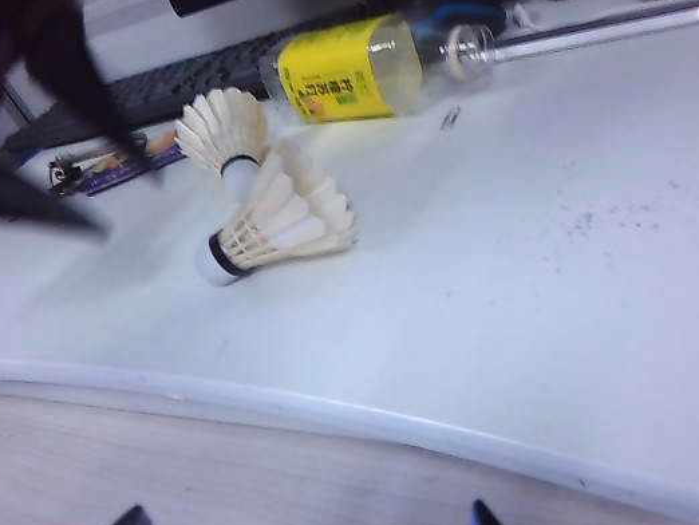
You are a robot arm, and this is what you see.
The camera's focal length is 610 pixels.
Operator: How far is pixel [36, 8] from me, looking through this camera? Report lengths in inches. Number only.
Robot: 10
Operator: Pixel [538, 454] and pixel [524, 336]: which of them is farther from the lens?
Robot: pixel [524, 336]
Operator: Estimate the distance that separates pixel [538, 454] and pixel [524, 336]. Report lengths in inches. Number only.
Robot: 2
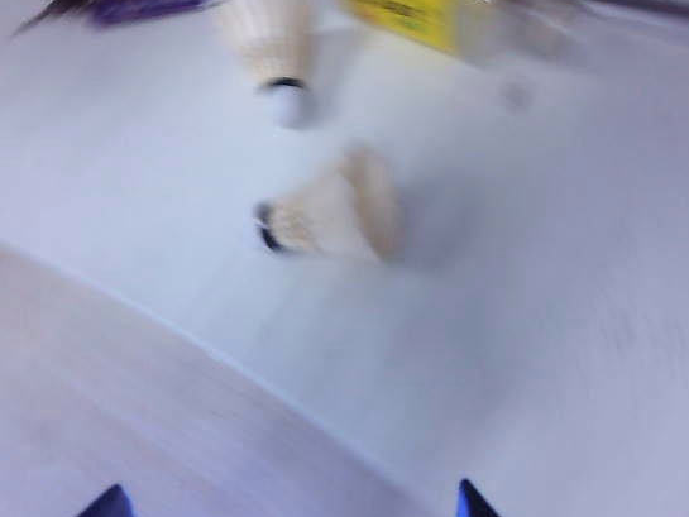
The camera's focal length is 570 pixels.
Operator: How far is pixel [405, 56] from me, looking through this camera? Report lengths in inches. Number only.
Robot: 15
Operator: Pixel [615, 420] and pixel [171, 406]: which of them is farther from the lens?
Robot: pixel [171, 406]
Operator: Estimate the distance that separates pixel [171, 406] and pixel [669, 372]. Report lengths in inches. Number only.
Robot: 11
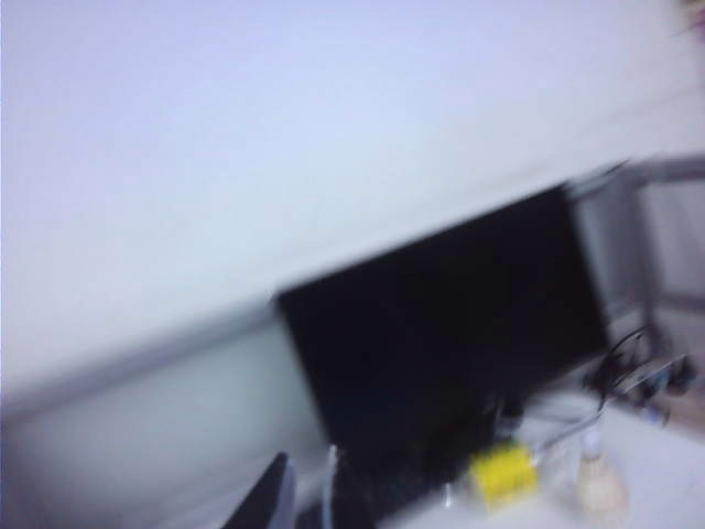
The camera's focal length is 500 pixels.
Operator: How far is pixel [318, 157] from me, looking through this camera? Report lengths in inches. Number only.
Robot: 34
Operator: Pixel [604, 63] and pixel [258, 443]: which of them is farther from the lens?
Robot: pixel [604, 63]
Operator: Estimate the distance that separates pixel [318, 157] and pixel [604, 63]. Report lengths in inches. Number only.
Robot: 27
